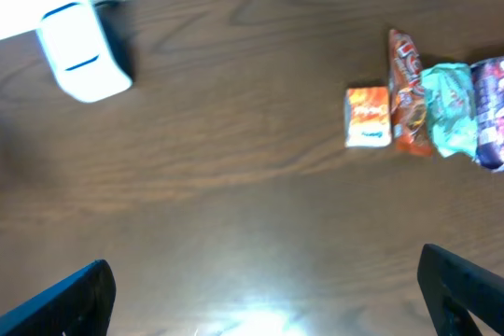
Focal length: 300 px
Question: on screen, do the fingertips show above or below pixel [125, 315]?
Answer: above

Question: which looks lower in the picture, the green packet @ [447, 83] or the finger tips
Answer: the finger tips

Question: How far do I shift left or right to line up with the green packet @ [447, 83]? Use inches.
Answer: right: 8.9 in

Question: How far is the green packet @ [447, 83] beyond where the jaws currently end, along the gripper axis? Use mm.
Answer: 298 mm

